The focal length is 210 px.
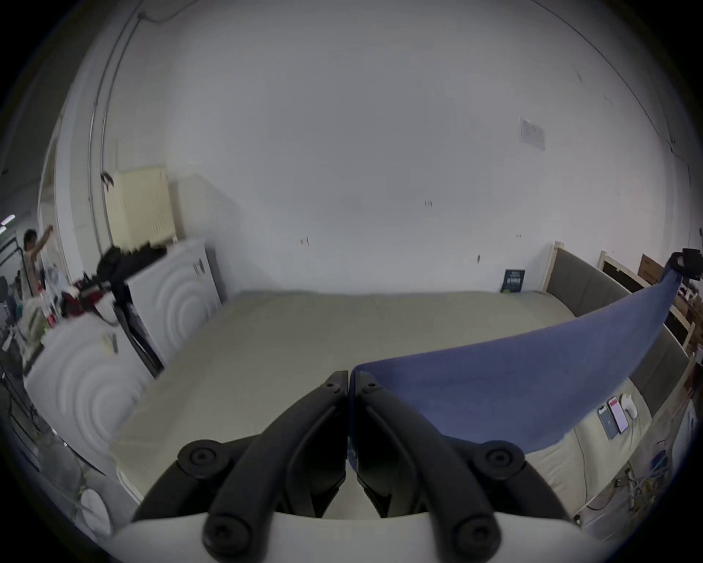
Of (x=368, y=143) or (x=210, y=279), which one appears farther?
(x=210, y=279)

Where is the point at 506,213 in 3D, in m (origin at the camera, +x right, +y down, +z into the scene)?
(0.868, -0.389, 0.919)

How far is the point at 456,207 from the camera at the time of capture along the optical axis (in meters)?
0.943

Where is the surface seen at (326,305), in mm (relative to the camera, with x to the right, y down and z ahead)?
(-121, 110, 999)

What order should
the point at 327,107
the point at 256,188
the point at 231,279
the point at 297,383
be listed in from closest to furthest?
the point at 297,383, the point at 327,107, the point at 256,188, the point at 231,279

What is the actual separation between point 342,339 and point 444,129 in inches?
42.46

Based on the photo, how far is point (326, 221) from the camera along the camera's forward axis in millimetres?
1028

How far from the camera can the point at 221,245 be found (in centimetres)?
112.0

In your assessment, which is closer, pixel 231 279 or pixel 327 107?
pixel 327 107

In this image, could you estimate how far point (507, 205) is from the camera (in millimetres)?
901

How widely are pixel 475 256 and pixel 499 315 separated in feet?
1.224

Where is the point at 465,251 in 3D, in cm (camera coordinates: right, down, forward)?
(63.1, -17.2, 103.7)

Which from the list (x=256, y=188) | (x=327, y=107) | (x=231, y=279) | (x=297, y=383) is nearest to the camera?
(x=297, y=383)

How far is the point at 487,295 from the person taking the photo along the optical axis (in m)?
1.028

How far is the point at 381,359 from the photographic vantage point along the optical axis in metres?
0.676

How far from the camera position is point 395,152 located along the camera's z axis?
33.66 inches

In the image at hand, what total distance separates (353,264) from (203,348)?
33.04 inches

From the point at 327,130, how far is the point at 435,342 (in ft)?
3.445

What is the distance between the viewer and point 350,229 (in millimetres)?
1037

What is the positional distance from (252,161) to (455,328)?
127.7 centimetres

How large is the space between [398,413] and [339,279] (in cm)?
110.0

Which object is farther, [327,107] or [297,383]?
[327,107]

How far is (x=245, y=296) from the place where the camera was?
1.071 m
